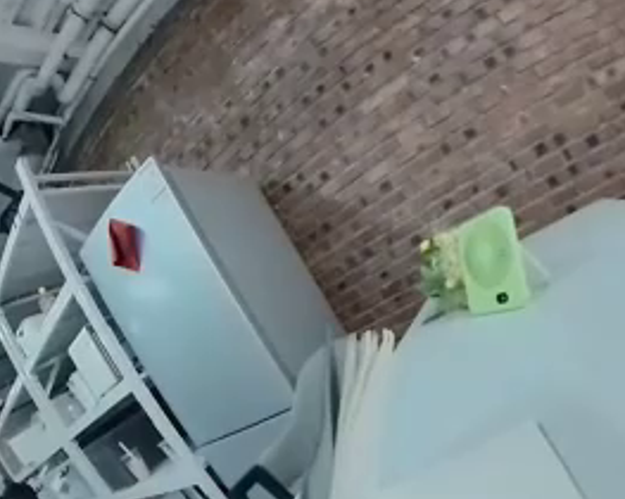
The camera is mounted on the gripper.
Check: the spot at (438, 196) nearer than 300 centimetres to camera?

Yes

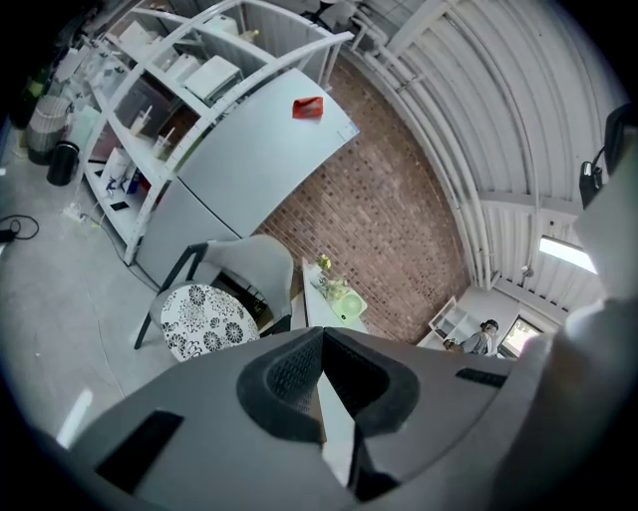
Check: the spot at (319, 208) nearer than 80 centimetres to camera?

No

